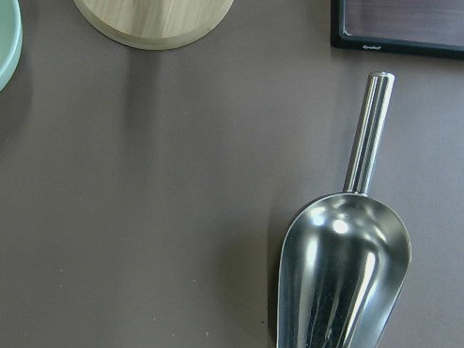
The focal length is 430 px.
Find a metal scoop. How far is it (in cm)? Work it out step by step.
Pixel: (346, 257)
Endpoints: (303, 210), (410, 245)
Apparent size = sqrt((410 - 303)^2 + (245 - 210)^2) = 113 px
True size: about 8.3 cm
Distance from the camera = focal length * true size / apparent size = 430 * 8.3 / 113 = 31.6 cm
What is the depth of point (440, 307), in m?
0.365
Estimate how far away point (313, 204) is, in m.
0.327
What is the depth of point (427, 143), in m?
0.383
